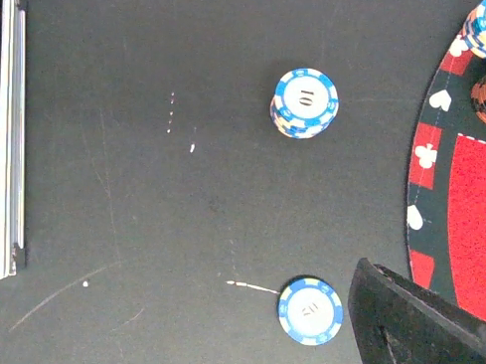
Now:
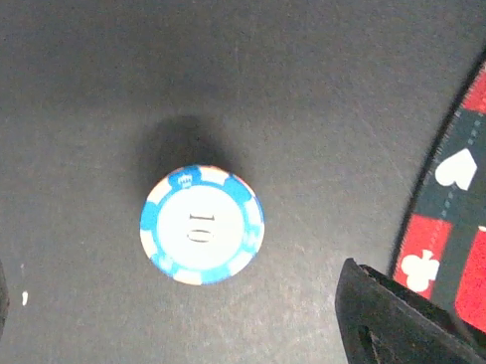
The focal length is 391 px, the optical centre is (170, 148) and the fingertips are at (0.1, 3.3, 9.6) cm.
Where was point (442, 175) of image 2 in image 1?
[433, 102]
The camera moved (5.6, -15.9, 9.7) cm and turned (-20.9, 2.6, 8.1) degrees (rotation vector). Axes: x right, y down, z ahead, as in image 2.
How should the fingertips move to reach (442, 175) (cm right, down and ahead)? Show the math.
In image 1: (433, 102)
Lens distortion: small
With the camera's turn undone = (433, 102) rotated by (20.9, -2.6, -8.1) degrees = (421, -94)
Disparity in y = -94 - 175 = -269 px
Pixels from centre = -94 - 148 = -242 px
Depth = (focal length * move down - pixels from centre * move ahead) / disparity = (391 * (-15.9) - (-242) * 9.7) / (-269) = (-6216.9 - (-2347.4)) / (-269) = -3869.5 / (-269) = 14.4 cm
Right of the camera: about 10.2 cm
Down from the camera: about 1.0 cm
Offset = (right, down, depth) - fingertips = (10.2, 1.0, 14.4) - (0.1, 3.3, 9.6) = (10.1, -2.3, 4.8) cm
Would closing now pinch that exact spot? no
